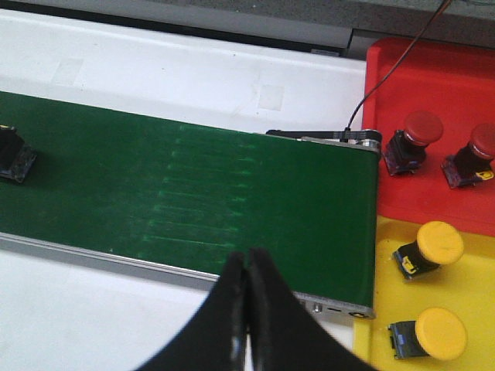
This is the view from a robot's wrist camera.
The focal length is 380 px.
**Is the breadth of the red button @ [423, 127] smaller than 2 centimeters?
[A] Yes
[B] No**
B

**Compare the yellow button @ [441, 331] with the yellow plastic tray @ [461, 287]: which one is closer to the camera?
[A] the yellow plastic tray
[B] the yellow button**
B

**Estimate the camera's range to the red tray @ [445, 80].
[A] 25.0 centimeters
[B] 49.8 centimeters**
B

